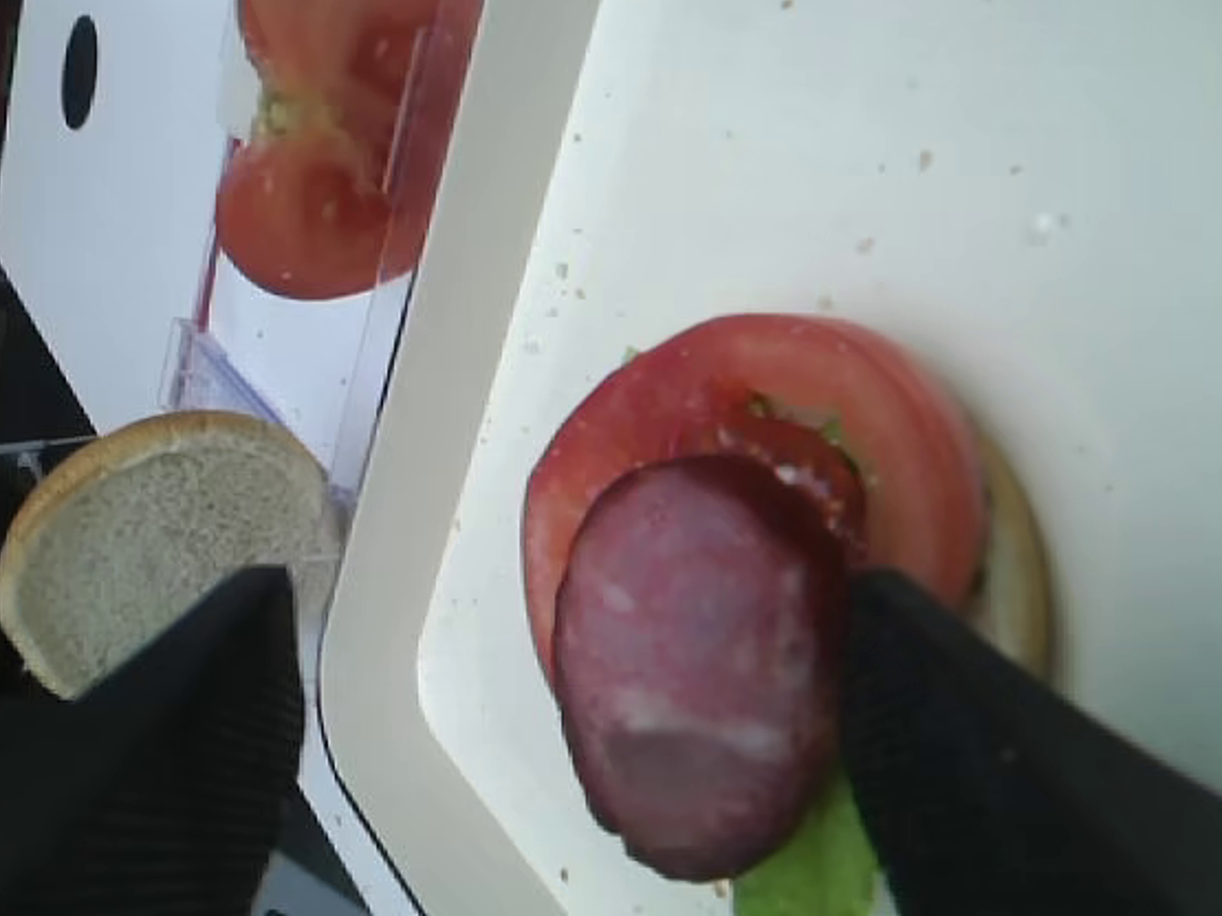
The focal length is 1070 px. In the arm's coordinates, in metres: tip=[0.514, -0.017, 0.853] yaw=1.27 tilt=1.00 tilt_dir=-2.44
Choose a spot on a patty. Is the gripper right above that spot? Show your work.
Patty: at (701, 661)
Going straight down, the gripper lands at: (776, 624)
Error right in the picture ≈ -0.012 m
Error up in the picture ≈ -0.006 m
Picture right, in the arm's axes = (cos(yaw), sin(yaw)) = (cos(1.27), sin(1.27)) = (0.296, 0.955)
Picture up, in the arm's axes = (-sin(yaw), cos(yaw)) = (-0.955, 0.296)
Move = error right · picture right + error up · picture up = -0.012 · (0.296, 0.955) + (-0.006) · (-0.955, 0.296) = (0.002, -0.013) m
New position = tip + move = (0.514, -0.017) + (0.002, -0.013) = (0.516, -0.030) m
Length of the move = √(0.002² + (-0.013)²) = 0.013 m
Lined up (within 0.02 m)? 0.013 < 0.02, so yes
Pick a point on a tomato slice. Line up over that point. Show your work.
Tomato slice: at (833, 430)
Going straight down, the gripper lands at: (776, 624)
Error right in the picture ≈ -0.006 m, after correcting for the viewing angle (in raw pixels, the point is right of the landing spot)
Error up in the picture ≈ 0.025 m
Picture right, in the arm's axes = (cos(yaw), sin(yaw)) = (cos(1.27), sin(1.27)) = (0.296, 0.955)
Picture up, in the arm's axes = (-sin(yaw), cos(yaw)) = (-0.955, 0.296)
Move = error right · picture right + error up · picture up = -0.006 · (0.296, 0.955) + 0.025 · (-0.955, 0.296) = (-0.026, 0.002) m
New position = tip + move = (0.514, -0.017) + (-0.026, 0.002) = (0.488, -0.015) m
Length of the move = √((-0.026)² + 0.002²) = 0.026 m
Lined up to begin with (within 0.02 m)? 0.026 ≥ 0.02, so no
